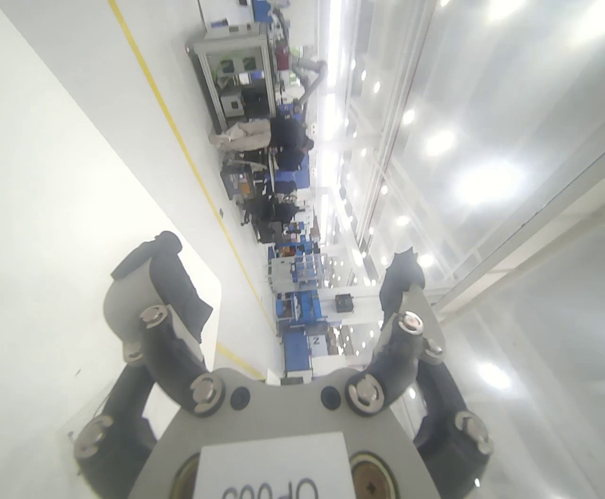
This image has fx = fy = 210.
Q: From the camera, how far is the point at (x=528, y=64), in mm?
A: 2643 mm.
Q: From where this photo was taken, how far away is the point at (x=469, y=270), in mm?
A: 4349 mm.
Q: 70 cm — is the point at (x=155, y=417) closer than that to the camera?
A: Yes.
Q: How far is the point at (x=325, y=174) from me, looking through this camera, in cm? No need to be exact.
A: 578 cm.
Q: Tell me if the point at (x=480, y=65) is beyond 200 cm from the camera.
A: Yes.
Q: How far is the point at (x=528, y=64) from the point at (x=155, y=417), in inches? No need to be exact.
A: 188 in.
